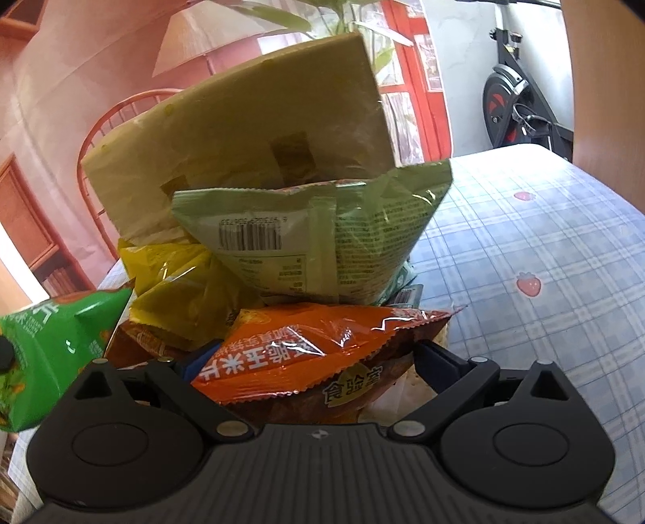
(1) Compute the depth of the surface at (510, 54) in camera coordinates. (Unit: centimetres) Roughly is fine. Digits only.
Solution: 81
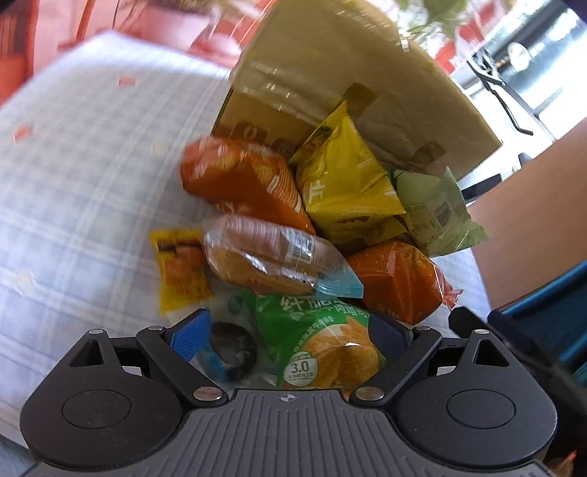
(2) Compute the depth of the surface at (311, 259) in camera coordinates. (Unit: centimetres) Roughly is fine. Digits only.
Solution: 18
